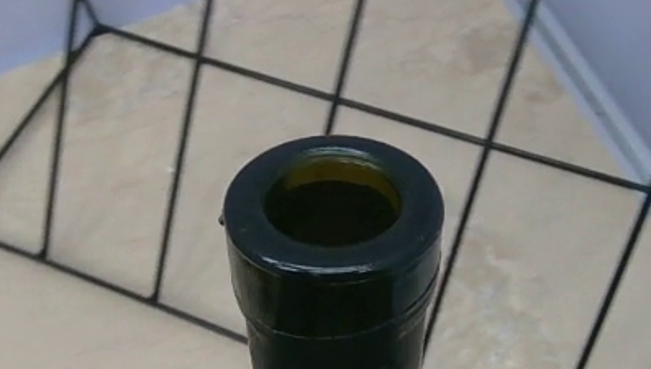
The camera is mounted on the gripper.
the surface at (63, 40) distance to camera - 57.8 cm
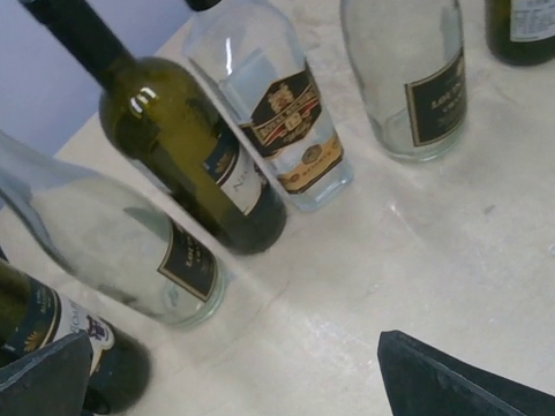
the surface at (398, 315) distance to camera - 40.4 cm
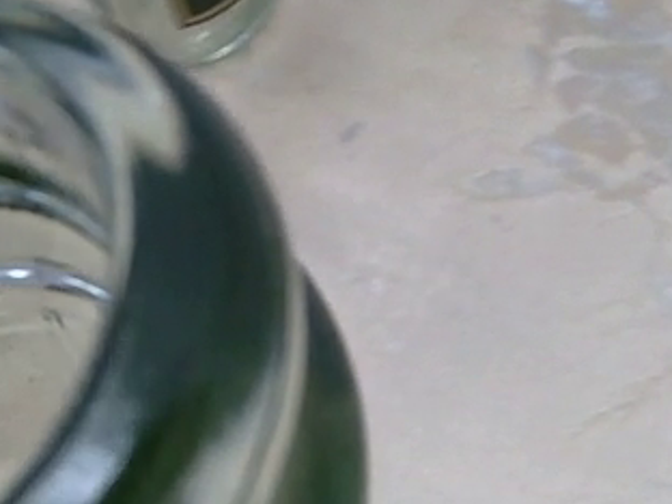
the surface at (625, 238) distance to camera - 34.6 cm
